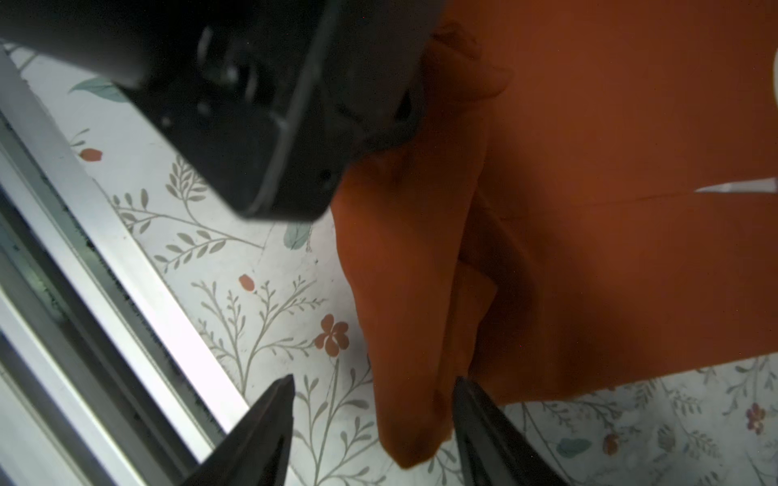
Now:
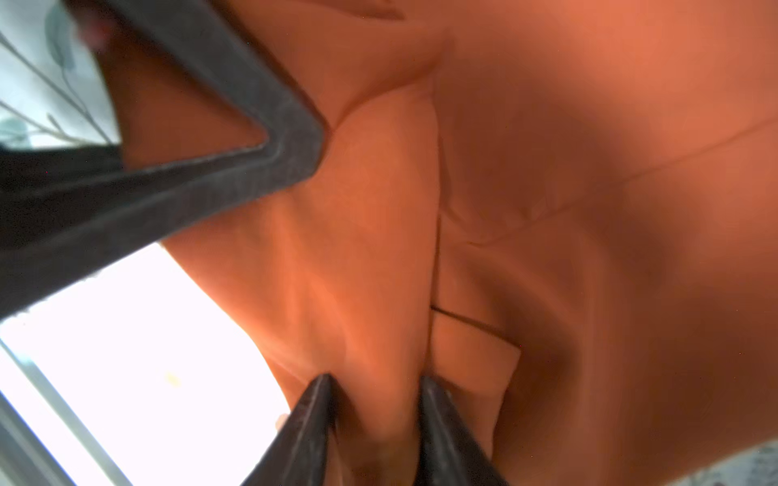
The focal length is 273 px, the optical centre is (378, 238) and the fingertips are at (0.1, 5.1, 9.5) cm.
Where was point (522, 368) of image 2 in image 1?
[498, 298]
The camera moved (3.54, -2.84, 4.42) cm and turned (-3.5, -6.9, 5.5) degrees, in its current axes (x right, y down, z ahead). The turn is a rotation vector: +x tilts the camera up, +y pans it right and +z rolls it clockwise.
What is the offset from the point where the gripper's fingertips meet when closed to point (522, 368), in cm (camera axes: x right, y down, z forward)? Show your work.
Same point in image 1: (498, 298)
Lens distortion: small
Without the rotation = (498, 298) rotated by (3.5, 6.9, -5.5) degrees = (543, 270)
Parallax in y = 270 - 368 = -98 px
Pixels from centre = 270 - 238 = 32 px
Depth = (focal length * move down - pixels from centre * move ahead) / parallax = (273 * (-2.84) - 32 * 4.42) / (-98) = (-775.32 - 141.44) / (-98) = -916.76 / (-98) = 9.4 cm
Right of the camera: about 4.9 cm
Down from the camera: about 4.1 cm
Offset = (right, down, depth) - fingertips = (4.9, 4.1, 9.4) - (0.1, 5.1, 9.5) = (4.8, -1.0, -0.1) cm
Between the fingers? maybe
